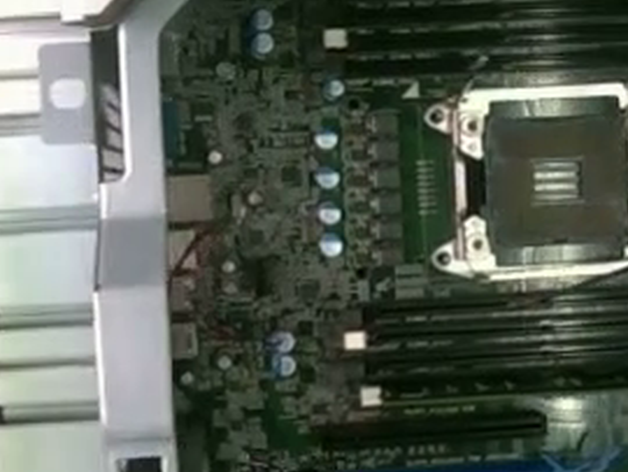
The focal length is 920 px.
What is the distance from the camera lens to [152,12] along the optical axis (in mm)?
221

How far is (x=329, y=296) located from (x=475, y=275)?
5.8 centimetres

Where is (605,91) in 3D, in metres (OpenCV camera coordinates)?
(0.115, -0.057, 0.370)

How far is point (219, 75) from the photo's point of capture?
13.97 inches

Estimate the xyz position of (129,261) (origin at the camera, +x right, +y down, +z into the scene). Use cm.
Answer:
(-4.3, 0.6, 21.2)

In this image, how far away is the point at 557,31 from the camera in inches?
14.41

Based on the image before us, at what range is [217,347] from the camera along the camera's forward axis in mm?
359

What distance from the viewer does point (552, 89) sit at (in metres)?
0.37

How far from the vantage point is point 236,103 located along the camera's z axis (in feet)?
1.17

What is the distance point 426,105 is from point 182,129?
0.315 ft

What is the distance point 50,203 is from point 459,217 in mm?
165

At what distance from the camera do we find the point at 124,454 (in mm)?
210

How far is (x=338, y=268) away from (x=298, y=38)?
9.1cm

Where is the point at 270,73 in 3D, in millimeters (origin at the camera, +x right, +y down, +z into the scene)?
(-17, -64, 357)

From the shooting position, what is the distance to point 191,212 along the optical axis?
0.33 meters

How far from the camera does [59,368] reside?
0.37 metres

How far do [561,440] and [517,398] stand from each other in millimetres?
25

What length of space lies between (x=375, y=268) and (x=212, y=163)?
76 millimetres
